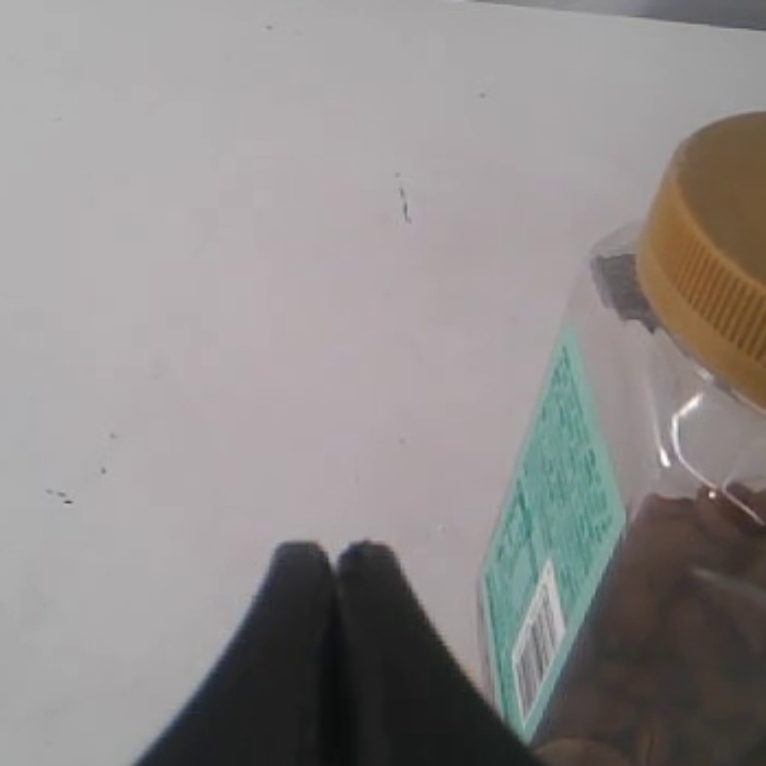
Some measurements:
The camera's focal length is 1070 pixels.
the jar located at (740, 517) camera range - 182 mm
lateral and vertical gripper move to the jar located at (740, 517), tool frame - Right: 69 mm and down: 21 mm
